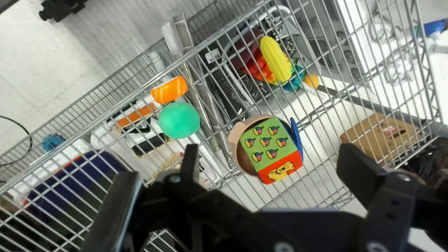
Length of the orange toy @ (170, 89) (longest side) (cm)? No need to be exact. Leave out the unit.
6
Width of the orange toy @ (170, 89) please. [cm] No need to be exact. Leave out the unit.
3
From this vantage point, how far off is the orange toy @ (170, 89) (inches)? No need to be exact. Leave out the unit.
16
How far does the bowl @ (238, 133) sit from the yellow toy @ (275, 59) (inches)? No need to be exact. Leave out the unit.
6
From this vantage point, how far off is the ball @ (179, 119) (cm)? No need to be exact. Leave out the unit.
40
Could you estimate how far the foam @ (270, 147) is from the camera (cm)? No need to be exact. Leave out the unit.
43
